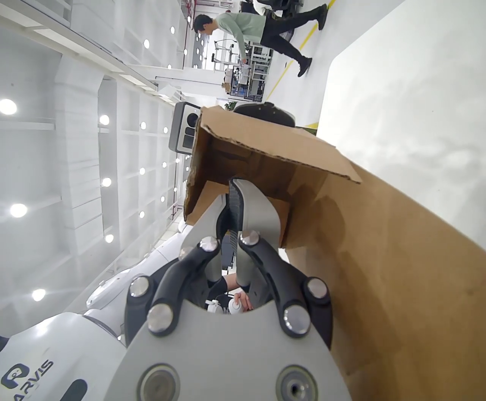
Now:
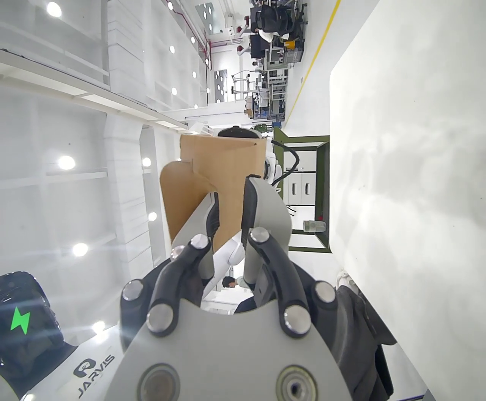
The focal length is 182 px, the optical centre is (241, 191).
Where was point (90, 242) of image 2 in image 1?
[31, 204]
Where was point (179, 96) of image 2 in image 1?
[152, 51]
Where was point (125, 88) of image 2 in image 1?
[89, 28]
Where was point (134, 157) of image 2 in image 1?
[90, 112]
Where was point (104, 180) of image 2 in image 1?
[51, 133]
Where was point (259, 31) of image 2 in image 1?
[253, 0]
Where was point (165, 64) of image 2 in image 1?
[141, 9]
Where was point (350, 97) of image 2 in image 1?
[352, 93]
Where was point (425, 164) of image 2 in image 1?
[426, 183]
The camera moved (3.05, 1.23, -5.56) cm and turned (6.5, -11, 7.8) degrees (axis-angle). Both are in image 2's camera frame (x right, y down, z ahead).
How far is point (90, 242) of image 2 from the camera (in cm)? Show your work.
Same point in image 1: (31, 204)
Lens distortion: too large to triangulate
Depth ≈ 343.1 cm
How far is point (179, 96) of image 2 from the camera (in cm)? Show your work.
Same point in image 1: (152, 51)
Lens distortion: too large to triangulate
Depth ≈ 511.0 cm
